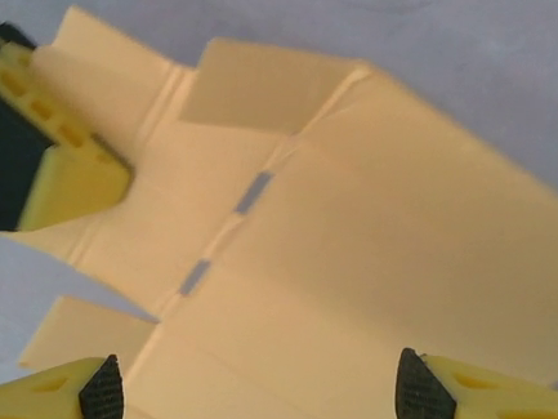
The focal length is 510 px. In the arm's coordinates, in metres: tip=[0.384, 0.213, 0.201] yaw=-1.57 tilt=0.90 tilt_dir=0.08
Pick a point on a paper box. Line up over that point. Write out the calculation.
Paper box: pixel (313, 226)
Spot straight below the gripper: (292, 410)
Offset right in the picture ≈ 0.013 m
Offset up in the picture ≈ 0.062 m
Picture right, in the arm's axes = (cos(yaw), sin(yaw)) = (cos(-1.57), sin(-1.57)) = (0.001, -1.000)
Picture up, in the arm's axes = (-sin(yaw), cos(yaw)) = (1.000, 0.001)
Move = offset right × picture right + offset up × picture up = 0.013 × (0.001, -1.000) + 0.062 × (1.000, 0.001) = (0.062, -0.013) m
Goal = tip + move = (0.384, 0.213) + (0.062, -0.013) = (0.446, 0.200) m
Distance to move = √(0.062² + (-0.013)²) = 0.063 m
Lined up before moving (within 0.02 m)? 0.063 ≥ 0.02, so no
